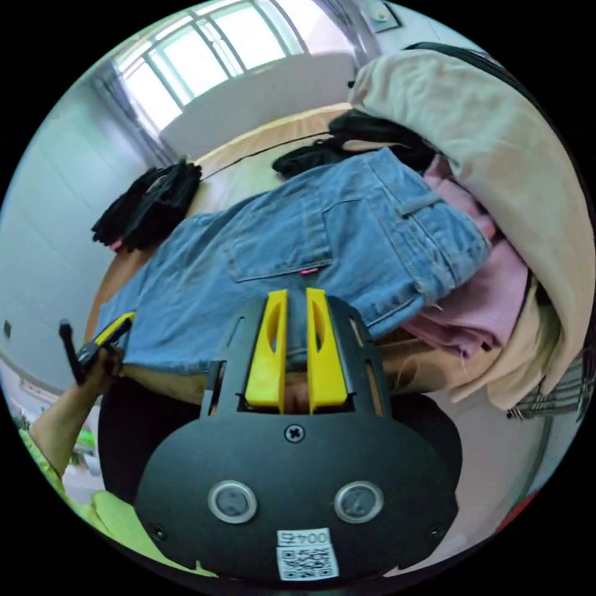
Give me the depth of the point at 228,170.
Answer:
0.578 m.
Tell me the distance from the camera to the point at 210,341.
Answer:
0.212 m.
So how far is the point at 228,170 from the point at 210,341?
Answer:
0.750 m.
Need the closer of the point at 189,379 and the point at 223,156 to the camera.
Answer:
The point at 189,379.
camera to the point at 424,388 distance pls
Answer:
0.168 m.
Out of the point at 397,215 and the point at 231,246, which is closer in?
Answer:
The point at 397,215.
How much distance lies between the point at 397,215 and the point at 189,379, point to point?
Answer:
0.373 m.
